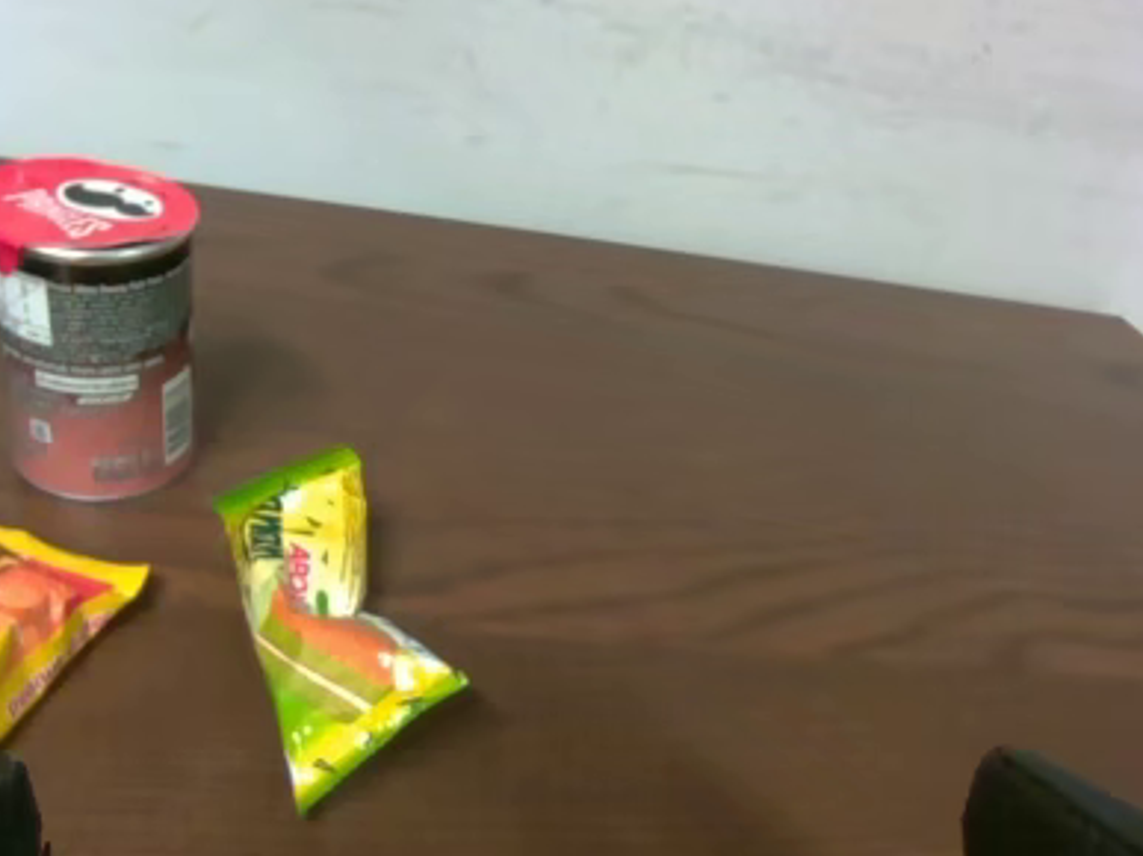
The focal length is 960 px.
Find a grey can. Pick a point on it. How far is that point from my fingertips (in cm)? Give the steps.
Where the fingertips would meet: pixel (485, 825), depth ≈ 9.5 cm
Grey can: pixel (95, 323), depth ≈ 30.3 cm
Ahead = object depth − fingertip depth = 30.3 − 9.5 = 20.8 cm
Right of the fingertips ≈ -12.4 cm
Down from the fingertips ≈ -8.3 cm
Total distance = √(ahead² + right² + down²) = √(20.8² + (-12.4)² + (-8.3)²) = 25.6 cm
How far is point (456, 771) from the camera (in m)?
0.284
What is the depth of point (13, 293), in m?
0.297
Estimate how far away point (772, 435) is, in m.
0.468
